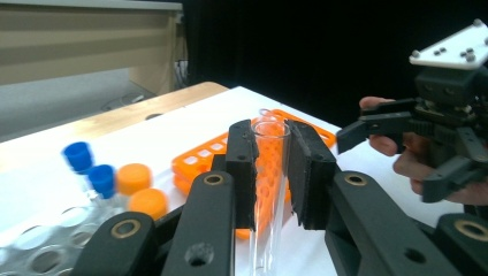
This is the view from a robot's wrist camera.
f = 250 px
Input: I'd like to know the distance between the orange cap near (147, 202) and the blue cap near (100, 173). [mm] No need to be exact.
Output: 52 millimeters
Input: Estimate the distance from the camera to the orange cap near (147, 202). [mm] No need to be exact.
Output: 128 millimeters
